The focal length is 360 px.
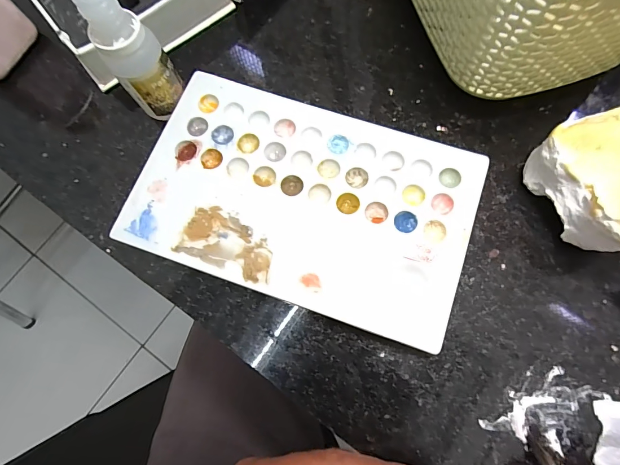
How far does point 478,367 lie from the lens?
0.152 m

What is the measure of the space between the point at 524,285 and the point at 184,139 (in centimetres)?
17.5

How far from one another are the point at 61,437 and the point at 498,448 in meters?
0.532

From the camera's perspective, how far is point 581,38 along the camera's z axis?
0.132 m

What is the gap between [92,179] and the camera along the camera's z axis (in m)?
0.185

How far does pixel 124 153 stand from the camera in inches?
7.40

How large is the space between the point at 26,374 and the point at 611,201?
118.2cm

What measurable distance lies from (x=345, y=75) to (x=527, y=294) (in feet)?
0.468

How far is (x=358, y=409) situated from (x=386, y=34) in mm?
193

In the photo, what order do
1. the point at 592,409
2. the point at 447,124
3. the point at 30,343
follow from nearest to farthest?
the point at 592,409
the point at 447,124
the point at 30,343

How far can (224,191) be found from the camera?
16.9 centimetres

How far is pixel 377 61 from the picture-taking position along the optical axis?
19.3cm

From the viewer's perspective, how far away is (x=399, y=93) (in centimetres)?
18.7

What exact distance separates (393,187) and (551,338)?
0.097 m

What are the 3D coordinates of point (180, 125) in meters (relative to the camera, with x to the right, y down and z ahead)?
(-0.063, -0.053, 0.178)

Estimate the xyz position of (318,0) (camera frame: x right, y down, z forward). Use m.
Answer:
(0.005, -0.133, 0.205)

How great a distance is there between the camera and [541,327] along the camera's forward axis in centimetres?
15.4

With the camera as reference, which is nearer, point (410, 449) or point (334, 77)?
point (410, 449)

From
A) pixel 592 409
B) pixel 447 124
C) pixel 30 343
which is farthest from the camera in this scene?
pixel 30 343

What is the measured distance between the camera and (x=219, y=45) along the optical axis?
0.671ft

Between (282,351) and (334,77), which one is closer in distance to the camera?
(282,351)

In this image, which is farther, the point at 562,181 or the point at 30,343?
the point at 30,343

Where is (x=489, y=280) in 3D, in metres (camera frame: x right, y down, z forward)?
(0.083, 0.022, 0.161)
